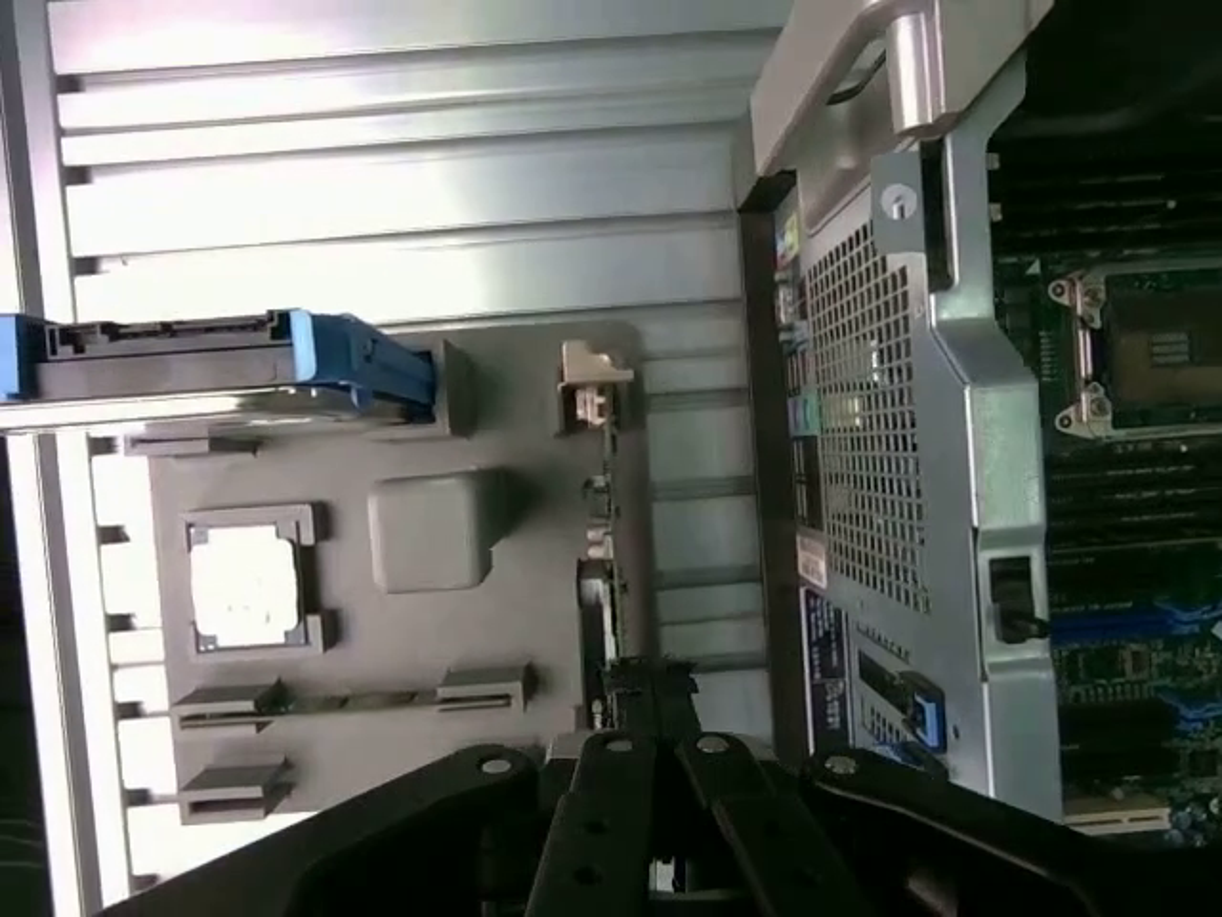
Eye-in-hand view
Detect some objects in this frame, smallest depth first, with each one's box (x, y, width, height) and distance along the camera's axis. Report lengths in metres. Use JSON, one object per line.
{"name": "gray plastic block", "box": [369, 470, 135, 124], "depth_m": 0.189}
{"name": "metal computer case", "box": [739, 4, 323, 814], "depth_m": 0.194}
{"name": "gray plastic block", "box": [179, 758, 113, 65], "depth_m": 0.304}
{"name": "gray plastic block", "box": [172, 680, 116, 61], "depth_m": 0.306}
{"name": "gray plastic block", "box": [437, 663, 98, 50], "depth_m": 0.307}
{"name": "gray fixture board", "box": [149, 323, 502, 489], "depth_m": 0.330}

